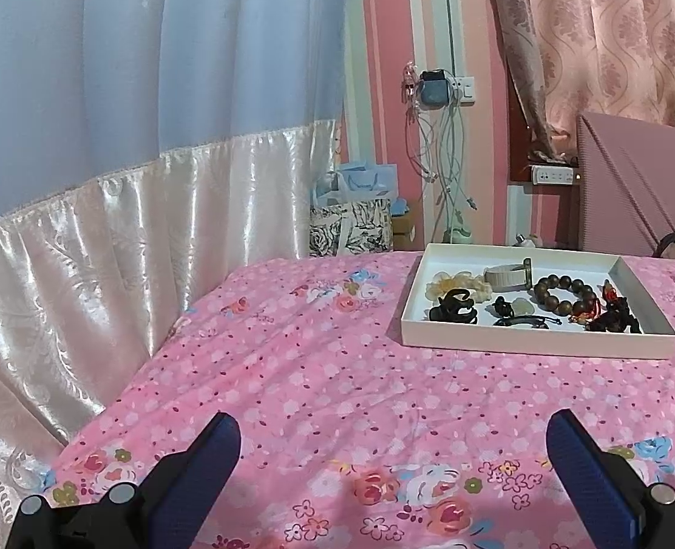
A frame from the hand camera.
Q1. Along the viewing direction, how far away is the spot at pixel (502, 390)? [meters] Digits only.
A1. 0.317

Q2. Find the distance between the spot at pixel (550, 117) and the camera. [meters] Digits only.
A2. 1.022

Q3. So how far is the spot at pixel (550, 117) from the spot at pixel (366, 259)? [meters] Digits only.
A3. 0.899

Q4. Depth check: which is nearer the camera, the spot at pixel (212, 23) or the spot at pixel (550, 370)?
A4. spot at pixel (550, 370)

